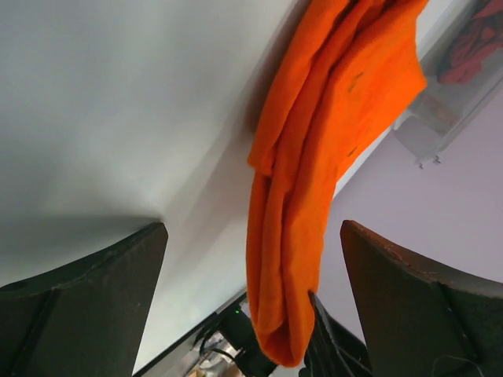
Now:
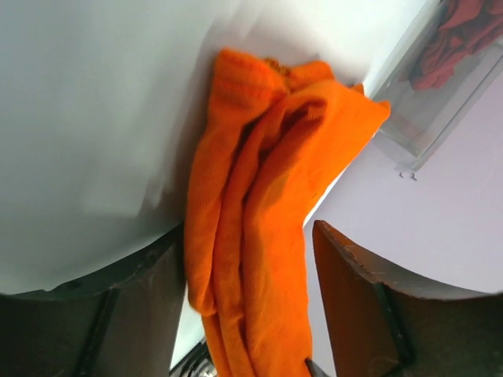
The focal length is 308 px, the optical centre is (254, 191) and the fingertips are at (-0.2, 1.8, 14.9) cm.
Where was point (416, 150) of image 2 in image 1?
[446, 132]
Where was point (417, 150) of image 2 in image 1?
[446, 131]
